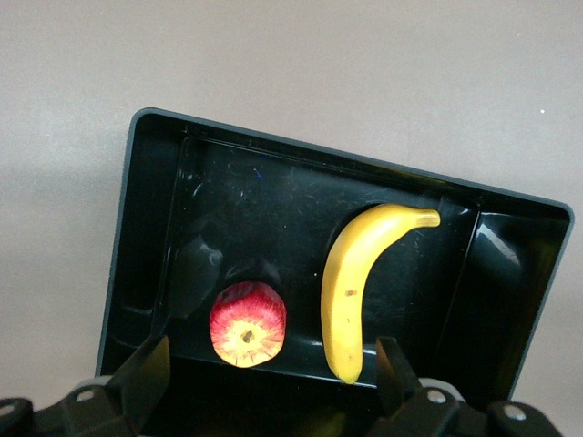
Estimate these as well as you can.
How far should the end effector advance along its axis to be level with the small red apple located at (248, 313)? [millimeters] 123
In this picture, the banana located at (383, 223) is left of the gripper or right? right
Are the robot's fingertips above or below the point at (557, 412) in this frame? above
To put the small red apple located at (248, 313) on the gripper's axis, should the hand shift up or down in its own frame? down
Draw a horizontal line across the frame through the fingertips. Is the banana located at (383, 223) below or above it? above
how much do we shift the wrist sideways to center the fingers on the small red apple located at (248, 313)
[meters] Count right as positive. -0.028
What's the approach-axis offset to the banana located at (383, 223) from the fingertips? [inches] 6.0
